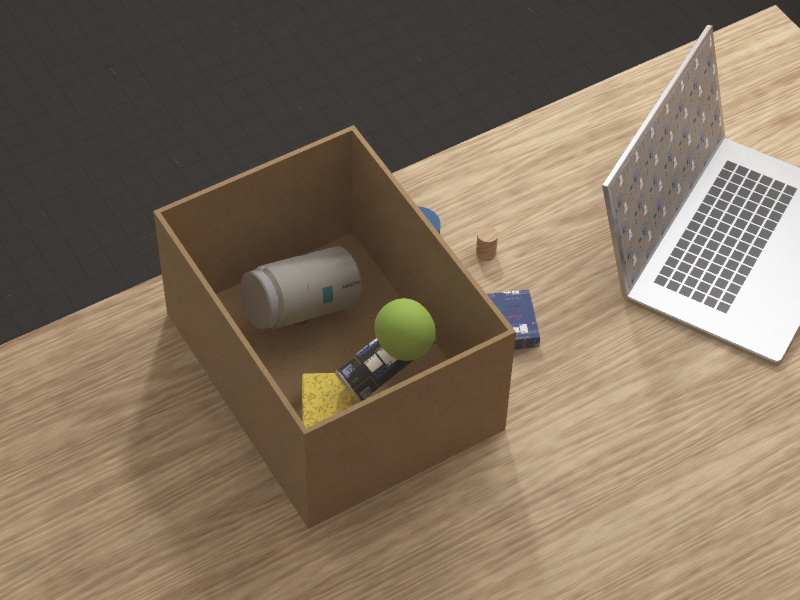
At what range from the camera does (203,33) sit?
4.221 metres

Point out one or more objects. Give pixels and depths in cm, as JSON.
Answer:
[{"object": "jar", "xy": [301, 288], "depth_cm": 252.6}]

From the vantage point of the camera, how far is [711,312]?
2640 millimetres

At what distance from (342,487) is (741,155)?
84.3 cm

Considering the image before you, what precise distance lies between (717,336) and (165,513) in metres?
0.790

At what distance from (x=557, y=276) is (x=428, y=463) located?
1.221 feet

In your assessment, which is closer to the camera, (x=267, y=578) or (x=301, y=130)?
(x=267, y=578)

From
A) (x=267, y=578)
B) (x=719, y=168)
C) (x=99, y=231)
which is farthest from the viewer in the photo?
(x=99, y=231)

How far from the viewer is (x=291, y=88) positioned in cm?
412.4

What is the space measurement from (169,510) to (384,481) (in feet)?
0.915

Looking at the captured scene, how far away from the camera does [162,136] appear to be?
4.033 meters

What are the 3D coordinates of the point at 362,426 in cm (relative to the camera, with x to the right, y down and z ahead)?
(-4.6, 15.4, 231.9)

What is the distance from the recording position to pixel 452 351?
8.415ft

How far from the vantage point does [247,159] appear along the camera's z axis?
3.998 metres

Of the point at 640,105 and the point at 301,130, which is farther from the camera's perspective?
the point at 301,130

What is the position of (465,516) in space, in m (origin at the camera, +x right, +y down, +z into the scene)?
(0.084, 0.279, 2.448)

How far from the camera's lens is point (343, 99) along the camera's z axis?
4107mm

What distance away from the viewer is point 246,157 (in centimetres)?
400.1
